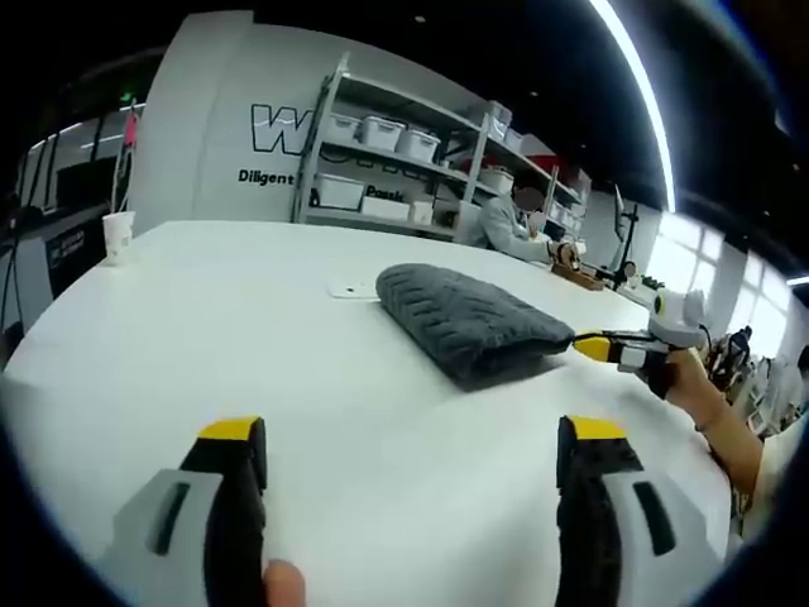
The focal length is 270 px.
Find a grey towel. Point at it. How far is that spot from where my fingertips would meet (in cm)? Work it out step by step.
Where the fingertips would meet: at (404, 406), depth ≈ 12.4 cm
Grey towel: at (473, 328), depth ≈ 23.1 cm
Ahead = object depth − fingertip depth = 23.1 − 12.4 = 10.7 cm
Right of the fingertips ≈ 5.9 cm
Down from the fingertips ≈ -2.9 cm
Distance = √(ahead² + right² + down²) = √(10.7² + 5.9² + (-2.9)²) = 12.6 cm
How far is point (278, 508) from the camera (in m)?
0.091
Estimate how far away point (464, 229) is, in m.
1.720
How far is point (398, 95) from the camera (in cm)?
172.0
